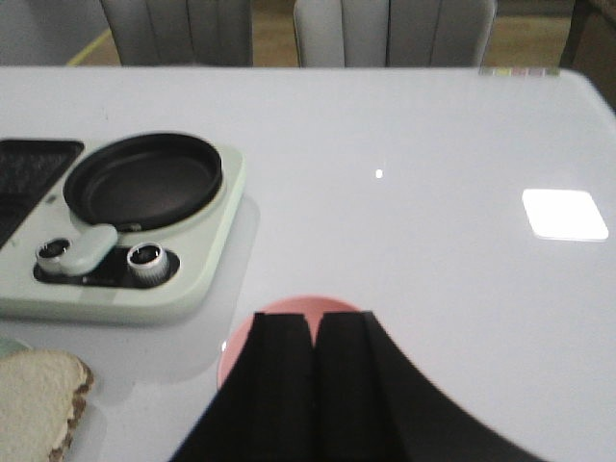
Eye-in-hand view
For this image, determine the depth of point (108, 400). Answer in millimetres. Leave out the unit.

407

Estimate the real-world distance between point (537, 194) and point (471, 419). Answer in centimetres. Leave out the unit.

57.2

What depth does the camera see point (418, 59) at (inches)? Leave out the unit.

49.7

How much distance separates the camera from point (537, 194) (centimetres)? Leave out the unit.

58.1

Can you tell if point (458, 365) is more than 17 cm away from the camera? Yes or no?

Yes

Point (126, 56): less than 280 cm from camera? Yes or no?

Yes

